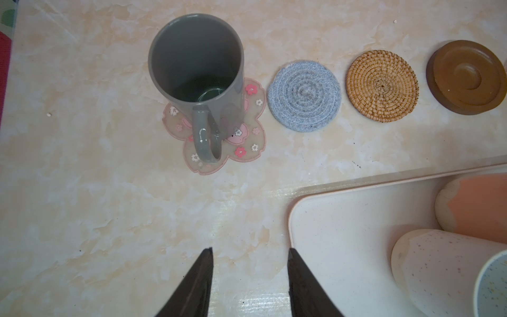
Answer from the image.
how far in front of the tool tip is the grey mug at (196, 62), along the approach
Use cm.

16.1 cm

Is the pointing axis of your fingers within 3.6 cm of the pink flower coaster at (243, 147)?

Yes

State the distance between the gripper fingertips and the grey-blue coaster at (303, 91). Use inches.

9.1 in

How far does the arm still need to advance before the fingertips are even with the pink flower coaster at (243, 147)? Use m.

0.170 m

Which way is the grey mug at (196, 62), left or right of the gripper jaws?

Left

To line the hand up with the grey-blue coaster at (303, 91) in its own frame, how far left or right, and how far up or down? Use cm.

Right 7.9 cm, up 4.8 cm

